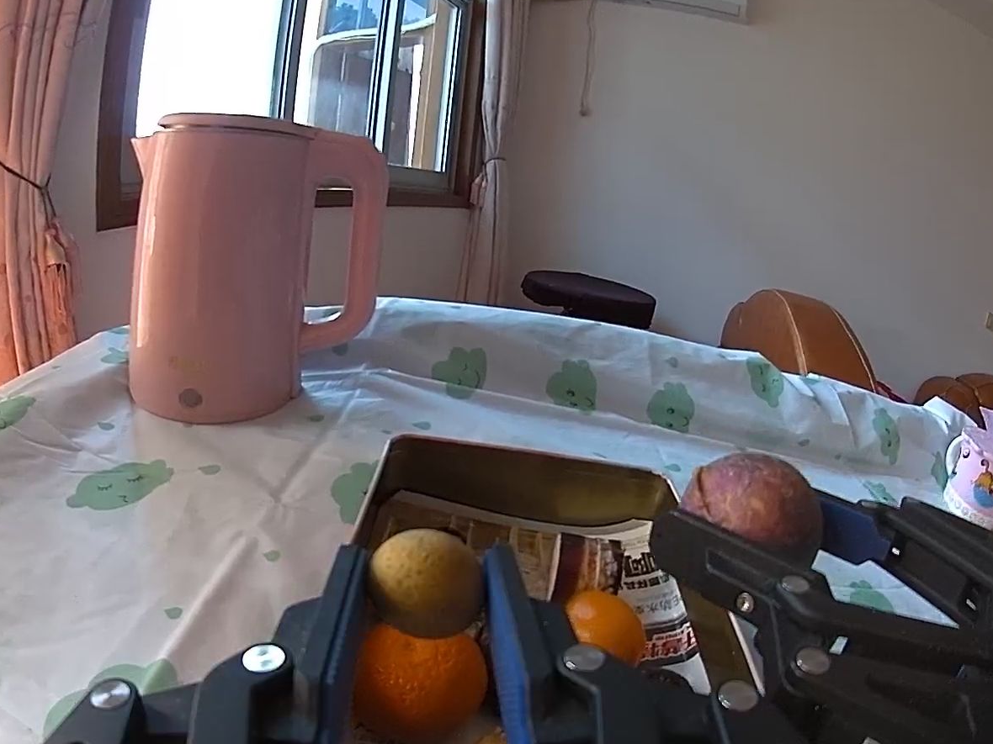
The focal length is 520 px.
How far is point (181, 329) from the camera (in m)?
0.318
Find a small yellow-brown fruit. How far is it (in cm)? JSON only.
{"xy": [422, 581], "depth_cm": 10.7}
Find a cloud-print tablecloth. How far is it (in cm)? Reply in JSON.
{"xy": [17, 513], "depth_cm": 21.6}
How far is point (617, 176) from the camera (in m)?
2.183
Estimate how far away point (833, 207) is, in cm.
170.6
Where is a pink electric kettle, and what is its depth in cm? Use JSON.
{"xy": [238, 278], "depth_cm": 32.0}
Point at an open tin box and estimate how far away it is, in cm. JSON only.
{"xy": [524, 474], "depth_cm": 26.6}
